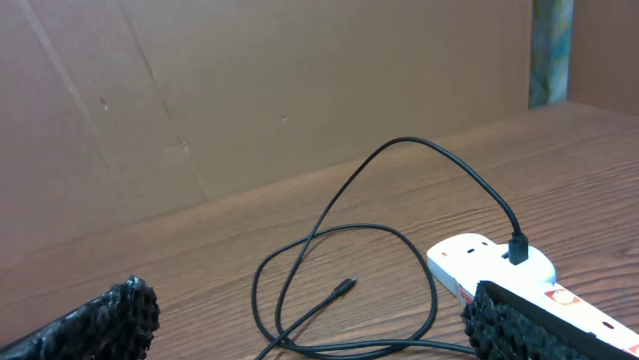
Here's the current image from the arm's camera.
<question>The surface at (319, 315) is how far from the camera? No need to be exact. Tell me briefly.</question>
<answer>From the lens, the surface at (319, 315) is about 32 cm away.</answer>
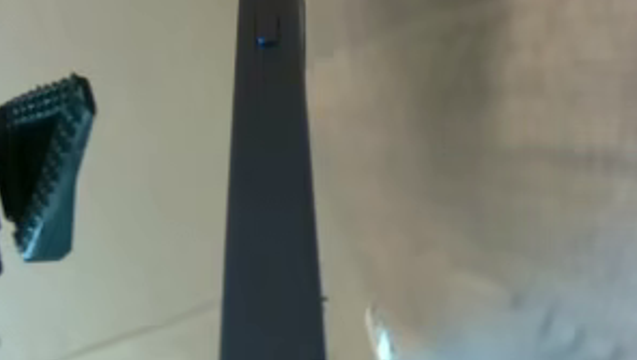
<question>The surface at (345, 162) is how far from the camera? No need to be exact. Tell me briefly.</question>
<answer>From the lens, the surface at (345, 162) is about 68 cm away.</answer>
